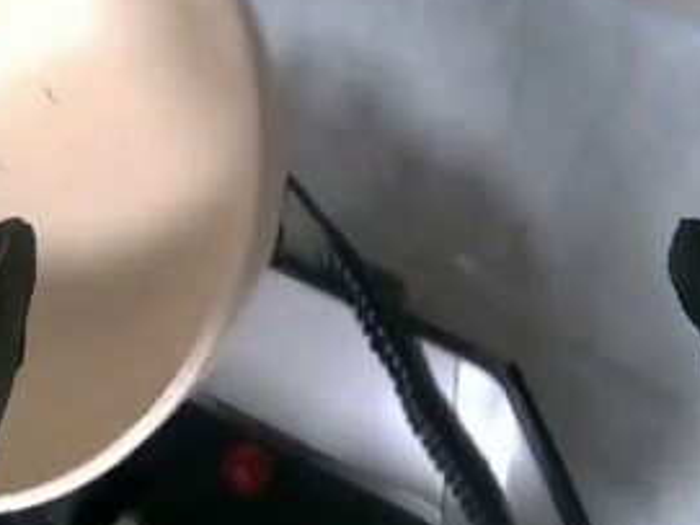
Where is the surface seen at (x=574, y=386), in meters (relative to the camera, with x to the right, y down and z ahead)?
(0.176, 0.098, 0.689)

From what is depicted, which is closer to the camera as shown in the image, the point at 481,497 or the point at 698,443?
the point at 481,497

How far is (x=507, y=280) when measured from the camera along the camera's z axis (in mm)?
697

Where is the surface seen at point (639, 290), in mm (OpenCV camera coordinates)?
(222, 22, 675)

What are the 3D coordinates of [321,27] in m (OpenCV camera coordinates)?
(-0.025, -0.197, 0.719)

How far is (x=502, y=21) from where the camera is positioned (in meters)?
0.688

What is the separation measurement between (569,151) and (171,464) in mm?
384

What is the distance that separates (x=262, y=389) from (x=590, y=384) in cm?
30.4

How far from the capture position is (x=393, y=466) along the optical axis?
1.581ft

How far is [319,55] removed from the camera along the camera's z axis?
72.1 cm

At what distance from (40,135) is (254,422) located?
1.087ft

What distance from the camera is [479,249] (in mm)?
701

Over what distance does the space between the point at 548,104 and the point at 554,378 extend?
216 millimetres

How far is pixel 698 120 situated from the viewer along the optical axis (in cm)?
66.0

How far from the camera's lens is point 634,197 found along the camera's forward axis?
67.3cm

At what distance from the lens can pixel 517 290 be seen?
2.283ft

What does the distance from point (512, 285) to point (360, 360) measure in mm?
252

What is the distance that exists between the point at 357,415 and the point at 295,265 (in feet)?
0.302

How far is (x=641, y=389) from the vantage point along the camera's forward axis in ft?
2.223
